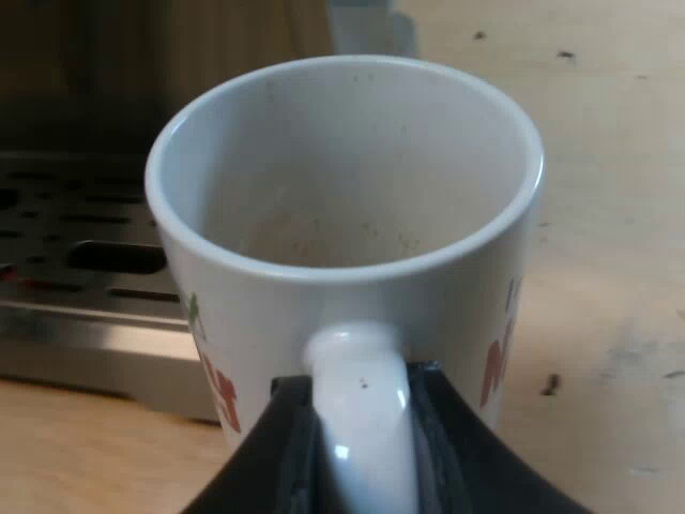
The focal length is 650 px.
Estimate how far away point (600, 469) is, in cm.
27.7
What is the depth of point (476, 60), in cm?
52.3
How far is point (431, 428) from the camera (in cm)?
9.0
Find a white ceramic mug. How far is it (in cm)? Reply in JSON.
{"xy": [322, 311], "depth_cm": 11.8}
